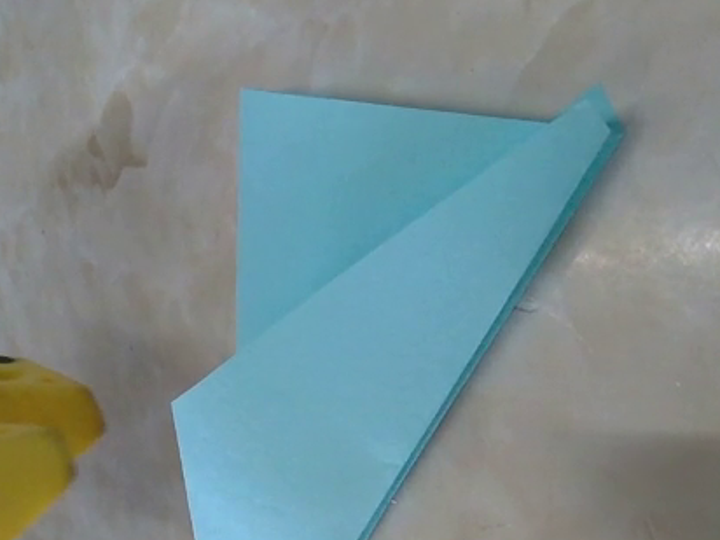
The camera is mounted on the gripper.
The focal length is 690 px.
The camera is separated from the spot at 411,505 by 0.145 m.
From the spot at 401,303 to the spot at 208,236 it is 0.076 m.
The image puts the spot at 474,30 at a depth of 0.120 m.
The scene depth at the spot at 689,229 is 0.095 m.
